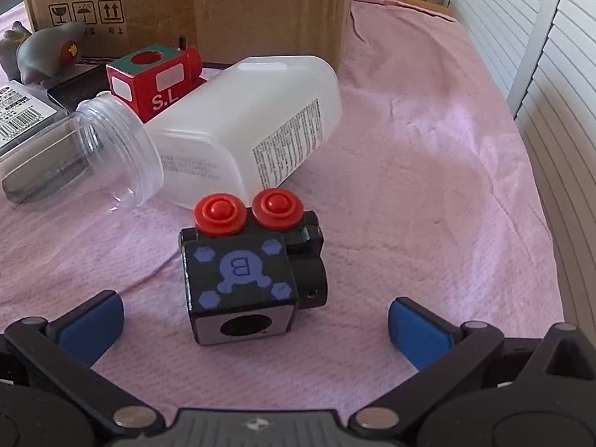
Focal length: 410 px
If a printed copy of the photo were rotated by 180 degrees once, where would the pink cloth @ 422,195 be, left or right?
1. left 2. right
1.
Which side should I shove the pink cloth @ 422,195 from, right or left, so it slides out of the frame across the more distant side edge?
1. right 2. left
1.
